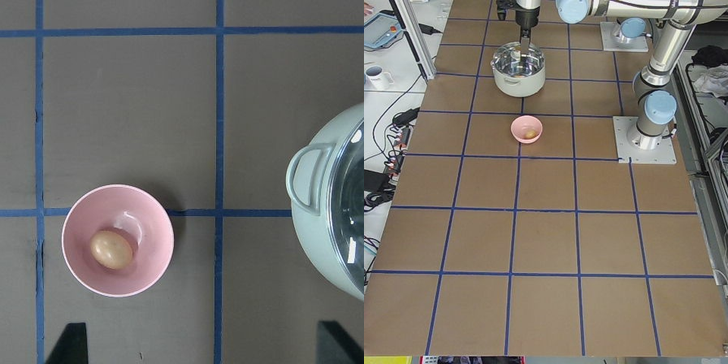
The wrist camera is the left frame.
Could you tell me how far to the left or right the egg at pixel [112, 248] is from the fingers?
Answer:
Left: 85 millimeters
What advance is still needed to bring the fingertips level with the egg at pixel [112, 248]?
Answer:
305 millimeters
